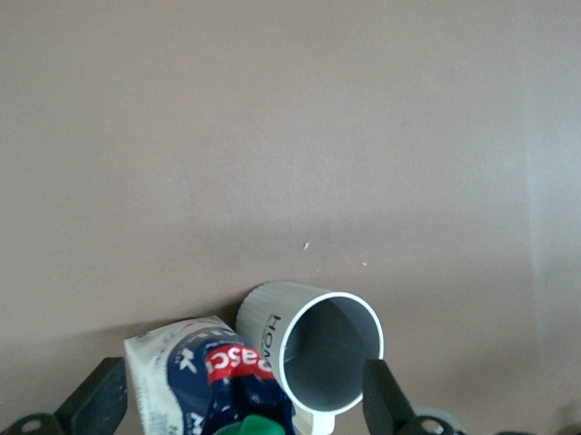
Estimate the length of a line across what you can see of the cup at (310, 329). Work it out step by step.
Physical span ≈ 10.5 cm
Endpoints: (280, 281), (357, 403)
Span in pixels = √((357 - 280)² + (403 - 281)²) = 144 px
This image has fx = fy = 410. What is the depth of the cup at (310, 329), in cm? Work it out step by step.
Distance = focal length · physical span / span in pixels = 410 · 10.5 / 144 = 29.9 cm
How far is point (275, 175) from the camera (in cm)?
35.2
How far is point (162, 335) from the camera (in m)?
0.259
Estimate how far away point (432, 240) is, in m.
0.423
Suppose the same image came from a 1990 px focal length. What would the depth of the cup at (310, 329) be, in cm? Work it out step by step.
Distance = focal length · physical span / span in pixels = 1990 · 10.5 / 144 = 145.1 cm
